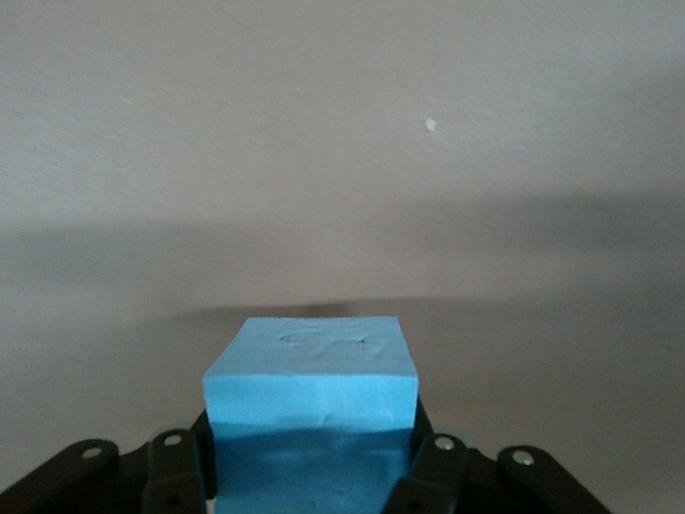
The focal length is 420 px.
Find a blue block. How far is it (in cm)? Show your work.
Location: (310, 398)
Edges: (209, 415), (414, 415)
Apparent size = 414 - 209 = 205 px
Physical size ≈ 5.9 cm
Distance from the camera = focal length × physical size / apparent size = 420 × 5.9 / 205 = 12.1 cm
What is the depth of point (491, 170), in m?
0.210
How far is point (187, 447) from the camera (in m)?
0.109
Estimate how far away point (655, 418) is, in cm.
23.8
